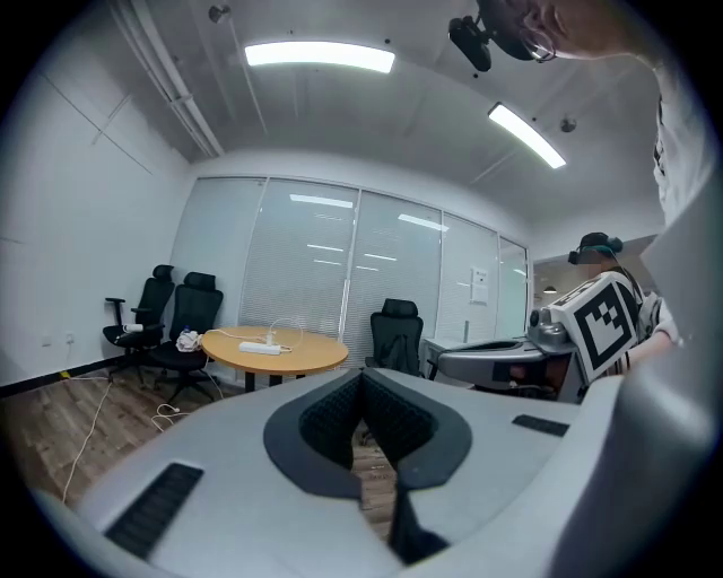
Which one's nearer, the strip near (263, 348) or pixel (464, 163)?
The strip near (263, 348)
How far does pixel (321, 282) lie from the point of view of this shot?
5.5 feet
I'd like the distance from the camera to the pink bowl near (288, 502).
Pink bowl not found
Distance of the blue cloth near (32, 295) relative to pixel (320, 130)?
Blue cloth not found
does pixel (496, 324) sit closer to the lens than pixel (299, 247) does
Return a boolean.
False
